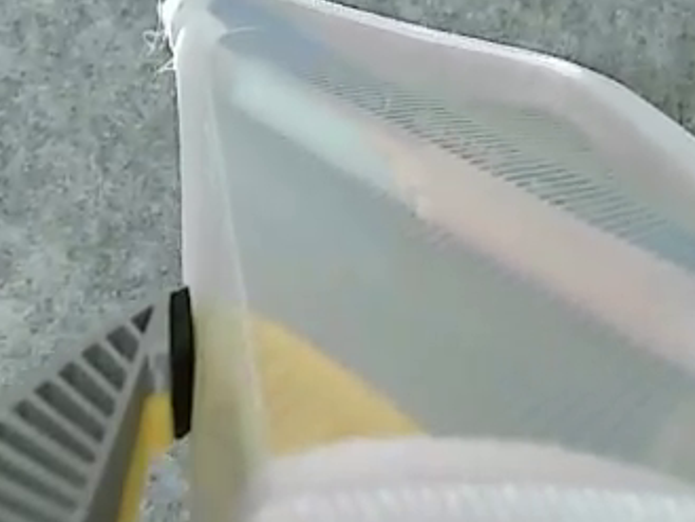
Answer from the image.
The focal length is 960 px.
### distance camera the surface at (402,476)
No need to be exact. Tell me briefly.
Maybe 95mm.

### distance camera the surface at (425,41)
No need to be exact. Tell me briefly.
Maybe 260mm.

### distance camera the surface at (157,430)
No need to be exact. Tell me briefly.
Maybe 115mm.

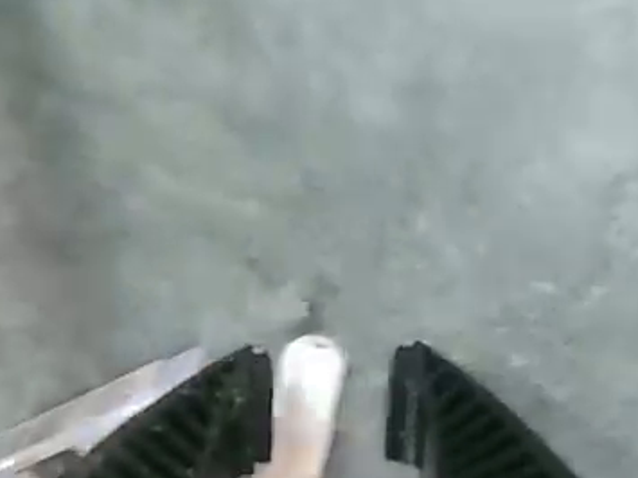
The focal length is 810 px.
### distance camera the surface at (509,288)
No need to be exact. Tell me briefly.
Maybe 147mm.

### distance camera the surface at (572,216)
No need to be exact. Tell me briefly.
Maybe 143mm.

### distance camera the surface at (29,38)
No need to be exact. Tell me briefly.
Maybe 144mm.

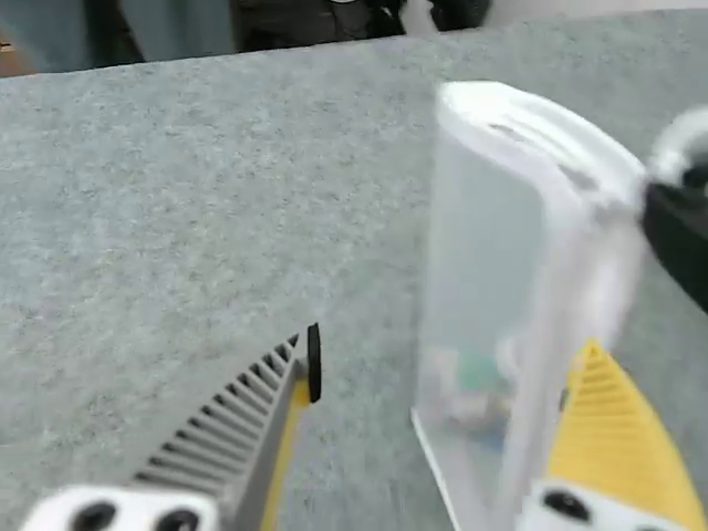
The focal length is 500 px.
### distance camera the surface at (458,439)
No need to be exact. Tell me briefly.
Maybe 322mm.

### distance camera the surface at (31,378)
No need to be exact. Tell me briefly.
Maybe 321mm.

### distance camera the surface at (284,38)
No need to be exact. Tell me briefly.
Maybe 1289mm.

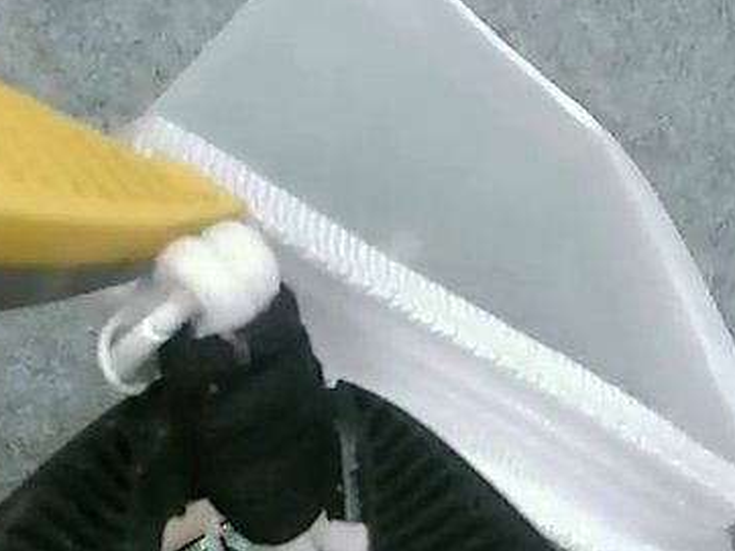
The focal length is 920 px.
### distance camera the surface at (662,49)
No need to be exact. Tell me briefly.
Maybe 342mm.

### distance camera the surface at (465,468)
No need to be exact. Tell me briefly.
Maybe 112mm.

### distance camera the surface at (218,450)
No need to be exact. Tell me briefly.
Maybe 120mm.

